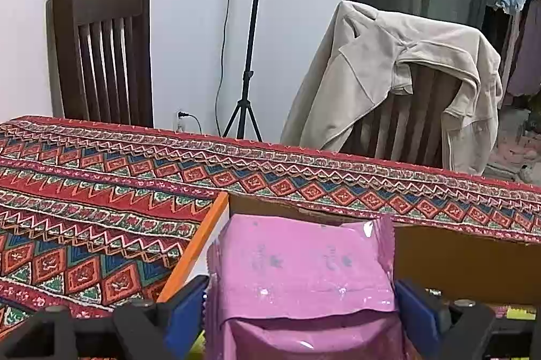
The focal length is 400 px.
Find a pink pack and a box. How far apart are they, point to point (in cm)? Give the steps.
Pink pack: pixel (301, 296), depth ≈ 12.9 cm
Box: pixel (486, 270), depth ≈ 30.7 cm
Difference in the image plane ≈ 15.6 cm
Depth difference = 30.7 - 12.9 = 17.8 cm
Distance = √(difference in the image plane² + depth difference²) = √(15.6² + 17.8²) = 23.7 cm
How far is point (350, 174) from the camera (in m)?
0.53
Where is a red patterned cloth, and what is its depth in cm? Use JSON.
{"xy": [77, 214], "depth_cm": 35.3}
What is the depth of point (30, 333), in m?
0.07
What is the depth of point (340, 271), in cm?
14.0
